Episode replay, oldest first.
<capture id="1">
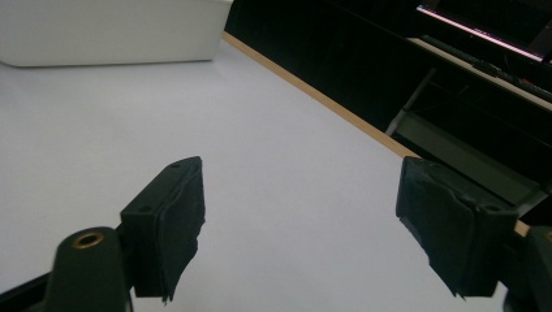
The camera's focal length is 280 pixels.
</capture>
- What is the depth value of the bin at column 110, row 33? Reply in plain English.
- It's roughly 306 mm from the lens.
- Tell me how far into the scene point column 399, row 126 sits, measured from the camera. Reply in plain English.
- Roughly 1713 mm from the viewpoint.
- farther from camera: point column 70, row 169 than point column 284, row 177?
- No.
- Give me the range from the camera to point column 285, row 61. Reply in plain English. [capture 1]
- Roughly 1649 mm from the viewpoint.
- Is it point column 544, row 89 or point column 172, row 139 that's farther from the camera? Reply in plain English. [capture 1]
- point column 544, row 89
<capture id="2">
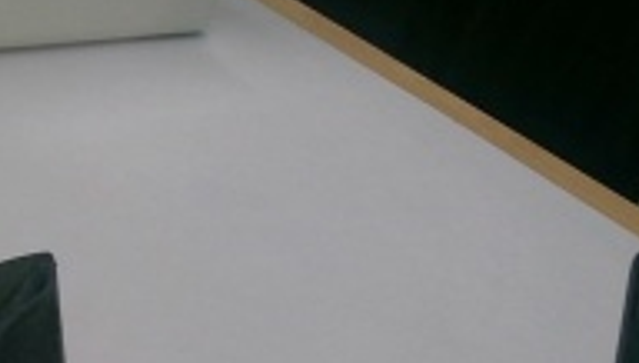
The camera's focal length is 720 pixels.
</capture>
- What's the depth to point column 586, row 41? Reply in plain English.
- Somewhere near 2021 mm.
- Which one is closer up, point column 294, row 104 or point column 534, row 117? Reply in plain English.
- Point column 294, row 104 is closer.
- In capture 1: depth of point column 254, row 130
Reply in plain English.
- I'd say 336 mm.
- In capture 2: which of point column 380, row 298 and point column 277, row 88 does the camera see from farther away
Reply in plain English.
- Point column 277, row 88 is the more distant one.
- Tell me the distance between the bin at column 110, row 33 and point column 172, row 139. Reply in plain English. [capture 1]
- Straight line: 148 mm.
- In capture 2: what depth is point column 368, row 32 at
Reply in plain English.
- Around 1714 mm.
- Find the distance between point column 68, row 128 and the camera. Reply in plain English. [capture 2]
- Roughly 327 mm from the viewpoint.
